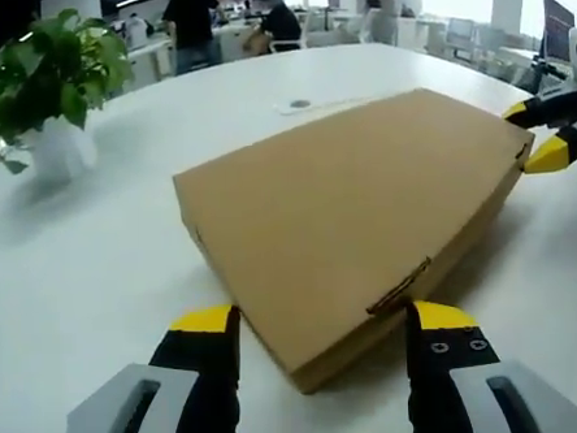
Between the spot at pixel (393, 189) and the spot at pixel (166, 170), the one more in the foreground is the spot at pixel (393, 189).
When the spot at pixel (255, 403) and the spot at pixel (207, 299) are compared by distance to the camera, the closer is the spot at pixel (255, 403).
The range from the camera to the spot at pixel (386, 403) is 14 centimetres.
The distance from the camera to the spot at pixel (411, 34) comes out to 329 centimetres.
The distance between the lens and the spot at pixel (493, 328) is 16 centimetres.
